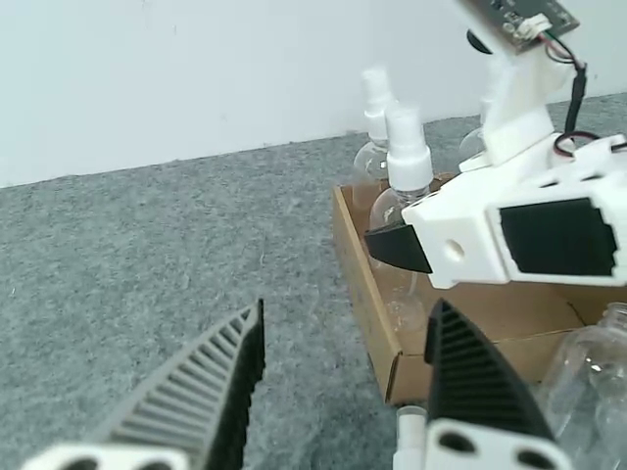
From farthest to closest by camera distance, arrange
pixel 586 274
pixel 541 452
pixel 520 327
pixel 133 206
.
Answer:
pixel 133 206 > pixel 520 327 > pixel 586 274 > pixel 541 452

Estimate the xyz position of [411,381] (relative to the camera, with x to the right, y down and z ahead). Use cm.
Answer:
(6.0, 8.7, 27.0)

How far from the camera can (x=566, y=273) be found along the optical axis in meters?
0.15

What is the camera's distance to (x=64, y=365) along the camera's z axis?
332mm

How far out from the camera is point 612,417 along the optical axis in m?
0.24

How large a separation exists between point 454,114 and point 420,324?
0.39 metres

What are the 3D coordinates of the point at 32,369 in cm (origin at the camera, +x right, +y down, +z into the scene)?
(-20.9, 9.8, 33.1)

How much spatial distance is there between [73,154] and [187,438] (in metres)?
0.56

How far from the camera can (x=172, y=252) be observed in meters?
0.42

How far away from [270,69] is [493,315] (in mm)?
380

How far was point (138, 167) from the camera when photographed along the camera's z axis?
53.9 centimetres

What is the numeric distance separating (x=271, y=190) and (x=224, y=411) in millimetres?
415

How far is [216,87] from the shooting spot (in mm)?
539

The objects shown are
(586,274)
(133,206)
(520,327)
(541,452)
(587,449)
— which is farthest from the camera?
(133,206)

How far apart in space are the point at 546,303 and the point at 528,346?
10.6cm

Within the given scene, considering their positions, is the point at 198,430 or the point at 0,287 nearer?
the point at 198,430

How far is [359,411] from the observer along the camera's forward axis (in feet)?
0.95

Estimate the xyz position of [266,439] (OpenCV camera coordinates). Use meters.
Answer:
(-0.029, 0.127, 0.280)

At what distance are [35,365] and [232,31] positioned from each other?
388 mm

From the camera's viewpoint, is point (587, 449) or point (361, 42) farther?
point (361, 42)

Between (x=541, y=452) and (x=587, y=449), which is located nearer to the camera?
(x=541, y=452)

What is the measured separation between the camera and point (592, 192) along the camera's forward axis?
138 millimetres

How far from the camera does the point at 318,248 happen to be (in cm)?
41.5
